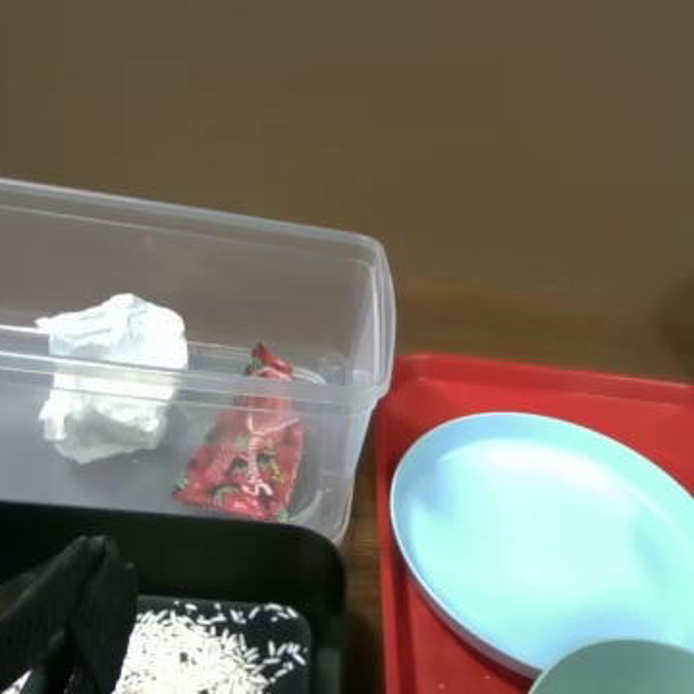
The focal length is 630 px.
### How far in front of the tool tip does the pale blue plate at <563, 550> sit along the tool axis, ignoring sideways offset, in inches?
Around 7.4in to go.

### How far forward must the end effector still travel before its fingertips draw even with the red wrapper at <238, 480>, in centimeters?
About 18.6cm, forward only.

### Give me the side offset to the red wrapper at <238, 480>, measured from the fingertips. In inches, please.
4.0in to the left.

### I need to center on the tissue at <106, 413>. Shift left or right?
Left!

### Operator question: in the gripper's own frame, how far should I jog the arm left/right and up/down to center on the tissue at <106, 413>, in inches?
To center the tissue at <106, 413> on the tool axis, the gripper moves 6.6in to the left and 3.9in down.

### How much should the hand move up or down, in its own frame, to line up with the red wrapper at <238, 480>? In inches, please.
The up/down offset of the red wrapper at <238, 480> from the tool axis, in the gripper's frame, is 5.1in down.

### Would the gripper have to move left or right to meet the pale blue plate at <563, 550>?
Going by the photo, right.

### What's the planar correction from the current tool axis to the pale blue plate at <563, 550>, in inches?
The gripper should go 2.8in to the right and 6.9in down.

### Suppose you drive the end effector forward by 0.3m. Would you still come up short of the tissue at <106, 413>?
No.

